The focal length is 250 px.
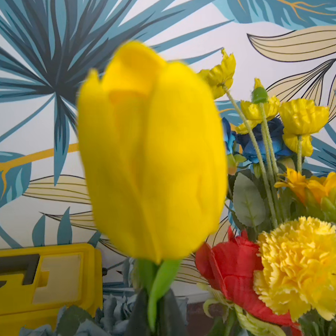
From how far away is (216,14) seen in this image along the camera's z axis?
1.406 ft

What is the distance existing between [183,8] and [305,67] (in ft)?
0.933

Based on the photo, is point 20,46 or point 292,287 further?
point 20,46

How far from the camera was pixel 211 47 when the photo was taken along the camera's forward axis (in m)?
0.449

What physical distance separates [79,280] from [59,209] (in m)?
0.136

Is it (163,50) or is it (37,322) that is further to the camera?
(163,50)

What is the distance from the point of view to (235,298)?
0.654ft

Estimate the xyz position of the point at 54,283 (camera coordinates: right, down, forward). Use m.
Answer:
(-0.191, 0.181, 0.410)

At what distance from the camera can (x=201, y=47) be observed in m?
0.443

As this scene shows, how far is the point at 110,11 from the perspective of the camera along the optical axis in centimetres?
37.9

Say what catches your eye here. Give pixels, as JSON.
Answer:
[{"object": "yellow tulip", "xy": [152, 159]}]

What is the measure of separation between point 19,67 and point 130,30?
7.33 inches

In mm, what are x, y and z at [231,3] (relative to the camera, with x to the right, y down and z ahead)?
(110, -271, 428)

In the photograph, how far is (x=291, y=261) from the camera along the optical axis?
0.173 metres

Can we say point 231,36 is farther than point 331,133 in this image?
No

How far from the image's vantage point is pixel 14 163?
0.424 metres

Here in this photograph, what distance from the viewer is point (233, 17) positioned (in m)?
0.439

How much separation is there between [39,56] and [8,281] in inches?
13.64
